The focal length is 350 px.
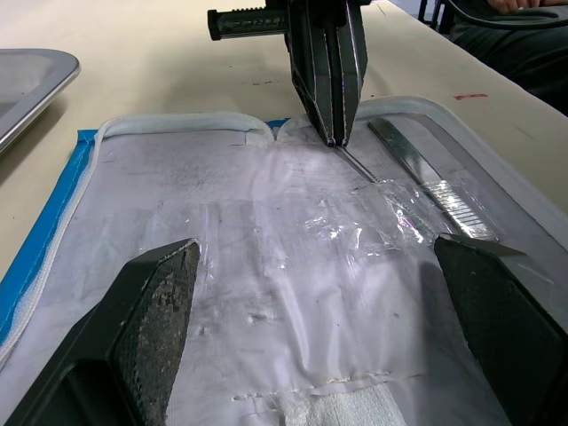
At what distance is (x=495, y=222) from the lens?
0.396 feet

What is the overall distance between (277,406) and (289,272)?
0.125 ft

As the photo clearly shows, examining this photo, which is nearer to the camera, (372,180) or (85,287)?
(85,287)

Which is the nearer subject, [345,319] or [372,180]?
[345,319]

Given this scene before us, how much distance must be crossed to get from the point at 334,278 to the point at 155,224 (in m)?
0.066

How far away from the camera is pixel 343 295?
10.2 cm

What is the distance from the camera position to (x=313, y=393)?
0.082m

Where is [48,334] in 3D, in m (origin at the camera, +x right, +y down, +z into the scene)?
(-0.064, 0.033, 0.093)

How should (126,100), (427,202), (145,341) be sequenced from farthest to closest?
(126,100) > (427,202) > (145,341)

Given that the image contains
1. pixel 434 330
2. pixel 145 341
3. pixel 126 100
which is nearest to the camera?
pixel 145 341

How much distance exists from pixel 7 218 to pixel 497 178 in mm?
196

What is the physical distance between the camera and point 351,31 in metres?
0.143

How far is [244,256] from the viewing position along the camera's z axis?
113mm

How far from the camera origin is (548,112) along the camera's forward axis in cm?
17.7

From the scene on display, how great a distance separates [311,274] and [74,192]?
0.100m

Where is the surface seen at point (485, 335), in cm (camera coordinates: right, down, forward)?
(4.4, 2.7, 7.5)

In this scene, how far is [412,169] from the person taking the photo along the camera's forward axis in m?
0.142

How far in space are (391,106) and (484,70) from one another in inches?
3.95

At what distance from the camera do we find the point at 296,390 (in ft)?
0.272

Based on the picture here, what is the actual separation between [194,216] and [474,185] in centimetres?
10.9

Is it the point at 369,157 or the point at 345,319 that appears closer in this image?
the point at 345,319

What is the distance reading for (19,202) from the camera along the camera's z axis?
14.4 cm

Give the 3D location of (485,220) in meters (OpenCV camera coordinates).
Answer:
(0.071, 0.003, 0.121)
